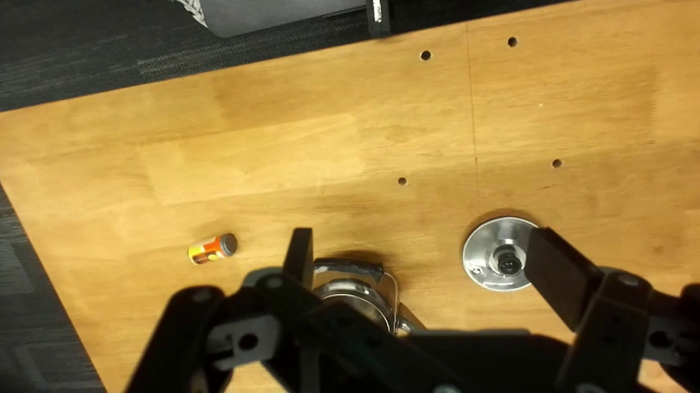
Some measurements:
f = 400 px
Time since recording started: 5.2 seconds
Q1. Please tell me the depth of the small orange-yellow cylinder at column 213, row 249 as seen from the camera. Roughly is fine.
A1. 0.49 m

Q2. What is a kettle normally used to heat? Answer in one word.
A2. Water

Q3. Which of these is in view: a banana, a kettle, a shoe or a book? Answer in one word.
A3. Kettle

Q4. If I'm looking through this camera, how far away is the lid at column 495, row 246? Roughly is fine.
A4. 0.45 m

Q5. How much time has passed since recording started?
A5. 5.2 seconds have passed since recording started.

Q6. Estimate the distance from the camera to the kettle at column 340, row 285. Roughly is fine.
A6. 0.44 m

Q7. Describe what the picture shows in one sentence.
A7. A black gripper hovers over a wooden tabletop that holds a metal kettle, a round metal lid with a black knob, and a small orange and yellow container.

